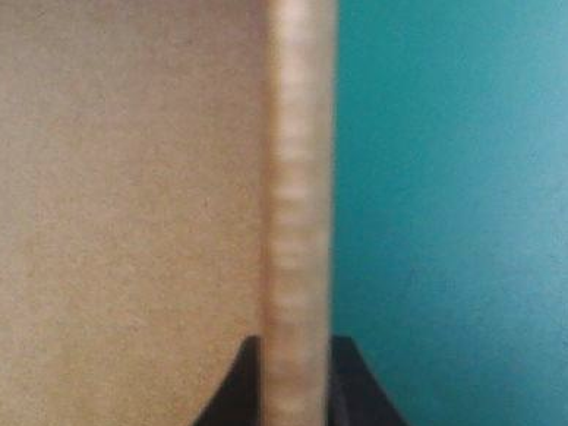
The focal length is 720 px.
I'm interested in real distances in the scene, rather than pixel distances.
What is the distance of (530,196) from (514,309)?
5.7cm

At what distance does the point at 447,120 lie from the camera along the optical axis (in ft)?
1.28

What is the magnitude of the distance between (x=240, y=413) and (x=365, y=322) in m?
0.29

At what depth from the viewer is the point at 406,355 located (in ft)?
1.18

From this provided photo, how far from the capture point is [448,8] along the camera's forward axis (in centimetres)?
41.3

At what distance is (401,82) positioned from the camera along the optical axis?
0.41m

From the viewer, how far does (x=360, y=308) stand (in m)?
0.38

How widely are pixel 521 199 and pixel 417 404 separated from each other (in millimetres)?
113

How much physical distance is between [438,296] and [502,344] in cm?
3.9

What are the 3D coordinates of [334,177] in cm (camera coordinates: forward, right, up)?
(41.1, 2.9, 2.0)

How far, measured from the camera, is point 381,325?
0.37 m

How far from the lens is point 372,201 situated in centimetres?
39.5

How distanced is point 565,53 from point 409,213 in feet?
0.38

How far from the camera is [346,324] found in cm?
37.9

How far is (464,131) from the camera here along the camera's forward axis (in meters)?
0.39

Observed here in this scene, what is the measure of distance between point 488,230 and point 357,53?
0.451 feet

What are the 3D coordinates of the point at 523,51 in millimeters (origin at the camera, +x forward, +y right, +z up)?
(386, 128, 86)

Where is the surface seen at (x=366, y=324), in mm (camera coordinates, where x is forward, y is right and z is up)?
(374, 43, -57)
